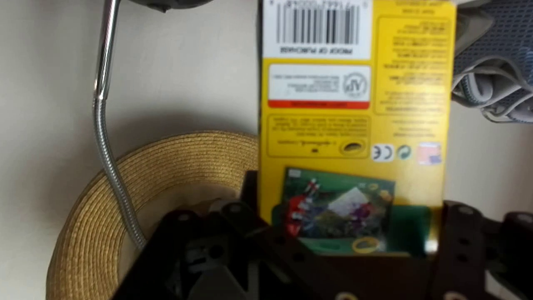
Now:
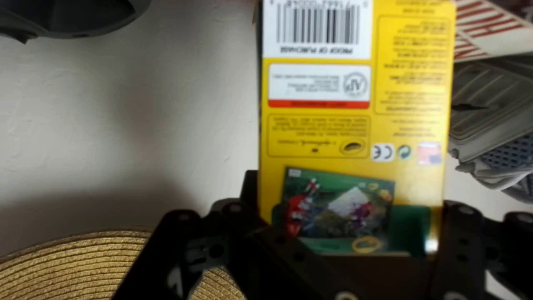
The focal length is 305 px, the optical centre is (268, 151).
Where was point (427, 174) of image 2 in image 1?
moved
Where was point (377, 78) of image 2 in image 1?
moved
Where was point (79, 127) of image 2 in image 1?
[178, 69]
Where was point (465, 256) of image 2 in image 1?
on the gripper
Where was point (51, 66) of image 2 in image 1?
[160, 29]
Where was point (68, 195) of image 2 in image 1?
[173, 114]
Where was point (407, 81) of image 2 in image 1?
moved
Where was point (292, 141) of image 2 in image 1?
moved
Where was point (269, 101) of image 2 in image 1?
moved
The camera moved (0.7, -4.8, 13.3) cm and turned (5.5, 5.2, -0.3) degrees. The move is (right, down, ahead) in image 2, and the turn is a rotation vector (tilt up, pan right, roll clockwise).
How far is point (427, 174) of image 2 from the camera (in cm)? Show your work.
In image 1: it moved, so can't triangulate
Depth: about 11.6 cm
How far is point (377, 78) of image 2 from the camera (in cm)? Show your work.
In image 1: it moved, so can't triangulate
Depth: about 11.2 cm
